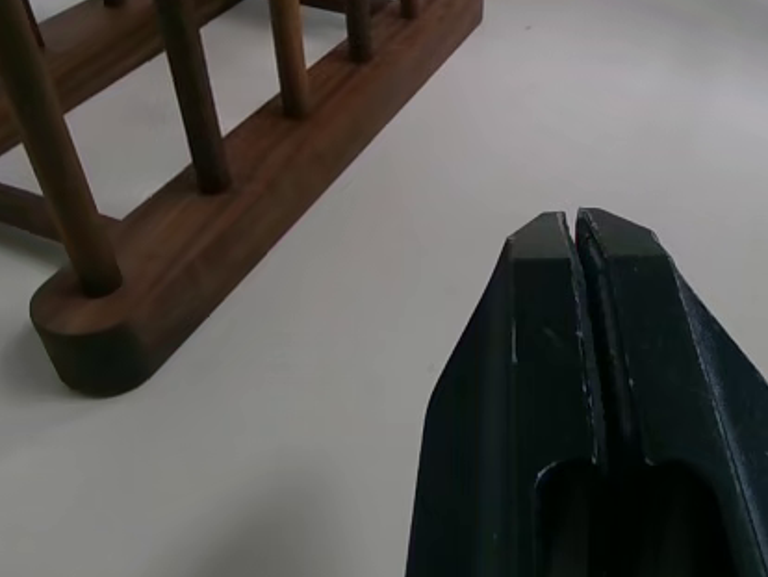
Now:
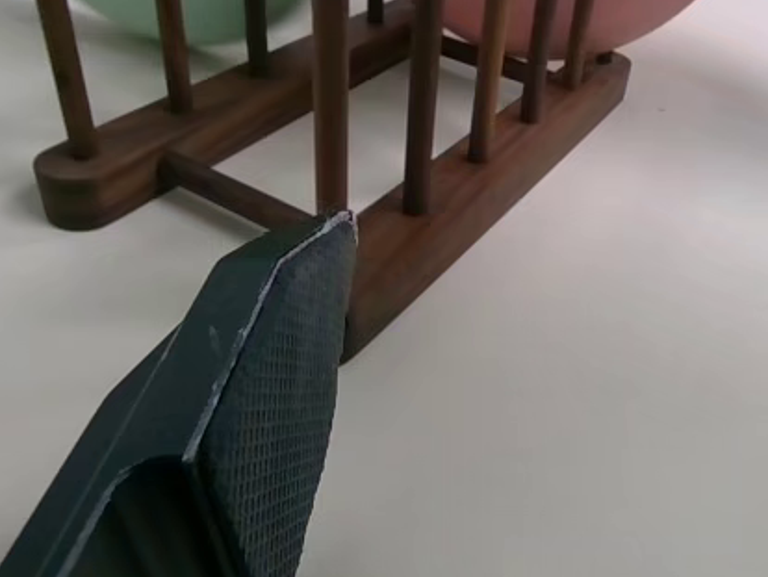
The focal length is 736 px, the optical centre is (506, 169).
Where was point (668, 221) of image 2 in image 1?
[533, 152]
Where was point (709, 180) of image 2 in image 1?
[579, 99]
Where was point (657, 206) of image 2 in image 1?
[521, 137]
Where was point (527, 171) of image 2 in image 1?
[364, 118]
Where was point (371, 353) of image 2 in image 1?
[170, 368]
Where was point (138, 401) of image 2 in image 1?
on the gripper
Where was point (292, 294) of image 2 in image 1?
on the gripper
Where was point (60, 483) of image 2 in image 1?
on the gripper
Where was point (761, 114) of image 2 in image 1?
[636, 18]
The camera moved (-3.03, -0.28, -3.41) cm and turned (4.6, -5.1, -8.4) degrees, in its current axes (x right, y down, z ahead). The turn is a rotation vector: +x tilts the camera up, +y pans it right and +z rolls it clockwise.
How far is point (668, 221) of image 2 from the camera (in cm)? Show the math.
In image 1: (533, 152)
Lens distortion: small
Corrected for the turn = (533, 152) rotated by (-4.6, 5.1, 8.4) degrees = (597, 220)
Shift in x = 597 - 668 = -71 px
Pixels from centre = 597 - 506 = 91 px
Depth = (focal length × move right - pixels from centre × move ahead) / shift = (736 × (-3.03) - 91 × (-3.41)) / (-71) = (-2230.08 - (-310.31)) / (-71) = -1919.77 / (-71) = 27.0 cm
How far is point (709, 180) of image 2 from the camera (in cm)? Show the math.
In image 1: (579, 99)
Lens distortion: small
Corrected for the turn = (579, 99) rotated by (-4.6, 5.1, 8.4) degrees = (651, 174)
Shift in x = 651 - 709 = -58 px
Pixels from centre = 651 - 506 = 145 px
Depth = (focal length × move right - pixels from centre × move ahead) / shift = (736 × (-3.03) - 145 × (-3.41)) / (-58) = (-2230.08 - (-494.45)) / (-58) = -1735.63 / (-58) = 29.9 cm
